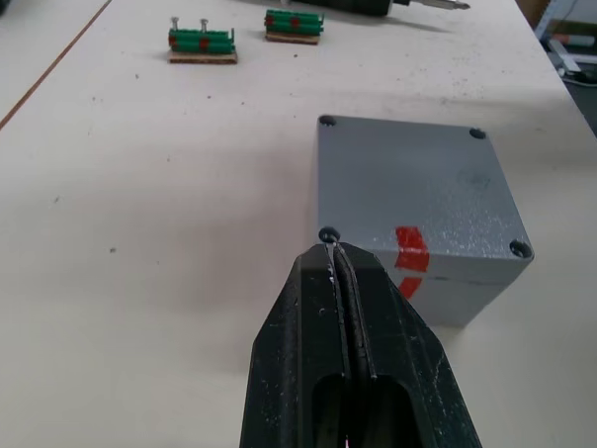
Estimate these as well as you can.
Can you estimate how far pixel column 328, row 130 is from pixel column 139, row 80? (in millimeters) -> 165 mm
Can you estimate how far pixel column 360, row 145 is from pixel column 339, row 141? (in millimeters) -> 9 mm
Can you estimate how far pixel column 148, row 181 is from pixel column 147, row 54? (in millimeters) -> 130 mm
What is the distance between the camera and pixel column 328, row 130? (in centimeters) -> 16.5 cm
